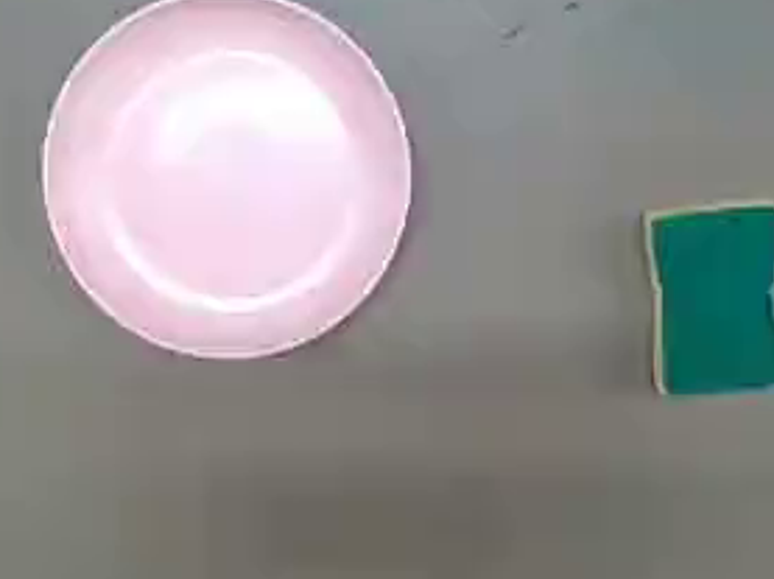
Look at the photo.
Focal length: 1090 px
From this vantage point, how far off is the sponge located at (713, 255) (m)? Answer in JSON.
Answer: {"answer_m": 0.581}
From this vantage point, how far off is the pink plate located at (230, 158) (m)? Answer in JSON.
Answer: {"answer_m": 0.600}
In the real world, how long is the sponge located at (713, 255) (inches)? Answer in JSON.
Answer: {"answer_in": 4.0}
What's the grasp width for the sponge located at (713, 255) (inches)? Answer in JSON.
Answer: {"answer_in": 2.5}
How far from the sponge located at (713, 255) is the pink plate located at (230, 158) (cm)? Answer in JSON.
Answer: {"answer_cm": 26.8}
